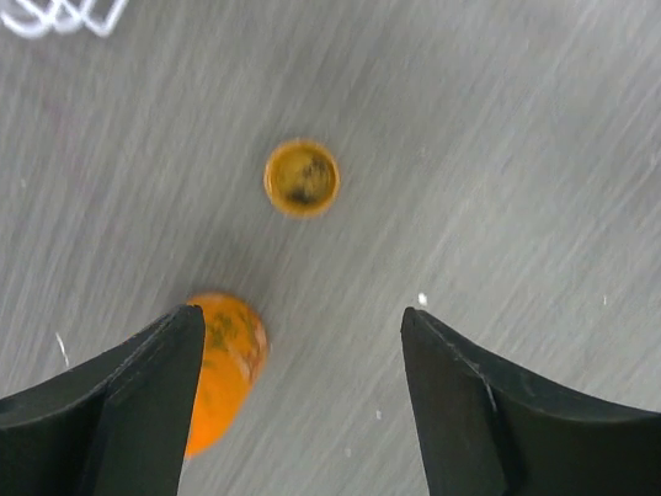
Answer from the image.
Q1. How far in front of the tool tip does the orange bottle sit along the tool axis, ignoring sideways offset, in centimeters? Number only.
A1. 4.7

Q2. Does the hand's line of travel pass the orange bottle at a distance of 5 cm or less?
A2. No.

